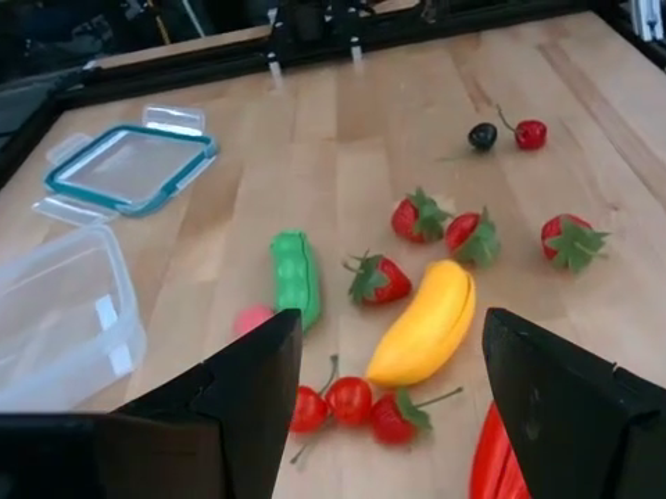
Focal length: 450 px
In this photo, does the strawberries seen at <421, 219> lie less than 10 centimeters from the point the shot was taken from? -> No.
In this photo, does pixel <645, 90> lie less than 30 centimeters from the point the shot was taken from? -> No.
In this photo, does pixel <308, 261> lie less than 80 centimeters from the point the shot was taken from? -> Yes.
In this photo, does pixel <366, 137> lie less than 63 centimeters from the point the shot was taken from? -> Yes.
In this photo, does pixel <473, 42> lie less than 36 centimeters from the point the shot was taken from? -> No.
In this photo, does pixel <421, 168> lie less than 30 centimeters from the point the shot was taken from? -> No.
